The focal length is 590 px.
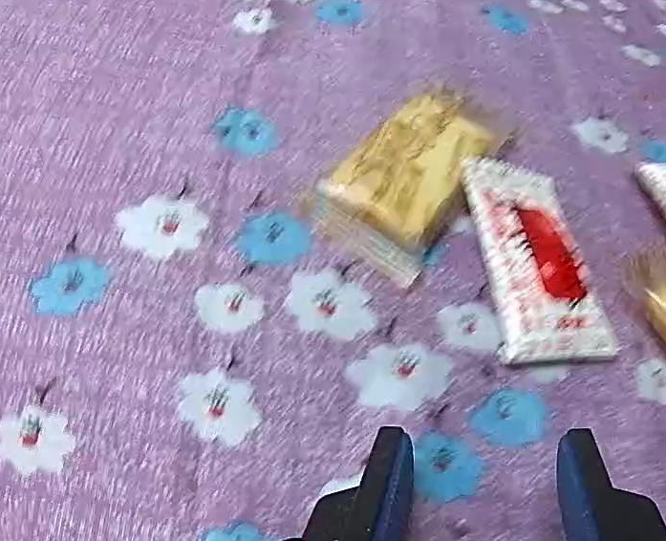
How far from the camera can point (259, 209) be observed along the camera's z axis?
18.2cm

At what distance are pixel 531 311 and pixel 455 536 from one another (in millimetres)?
68

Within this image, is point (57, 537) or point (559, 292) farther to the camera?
point (559, 292)

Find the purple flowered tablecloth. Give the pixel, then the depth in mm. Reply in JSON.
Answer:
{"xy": [110, 92], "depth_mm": 203}

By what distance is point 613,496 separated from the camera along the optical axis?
84 millimetres

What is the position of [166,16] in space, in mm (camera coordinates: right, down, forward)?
(-78, -108, 234)

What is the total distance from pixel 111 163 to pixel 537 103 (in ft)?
0.582

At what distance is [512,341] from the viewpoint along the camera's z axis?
15.8cm

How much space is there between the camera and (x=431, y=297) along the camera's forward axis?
17.1 cm

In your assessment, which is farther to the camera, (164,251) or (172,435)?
(164,251)

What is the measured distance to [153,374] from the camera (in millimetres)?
144

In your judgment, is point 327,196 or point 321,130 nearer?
point 327,196

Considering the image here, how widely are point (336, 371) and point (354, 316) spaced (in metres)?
0.018

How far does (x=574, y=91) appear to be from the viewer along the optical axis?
25.2cm

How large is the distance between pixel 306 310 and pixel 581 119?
16.1cm

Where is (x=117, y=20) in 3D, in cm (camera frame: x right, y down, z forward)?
(-9.9, -10.5, 22.6)

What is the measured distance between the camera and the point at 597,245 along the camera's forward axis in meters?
0.195

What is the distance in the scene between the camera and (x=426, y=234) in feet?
0.576
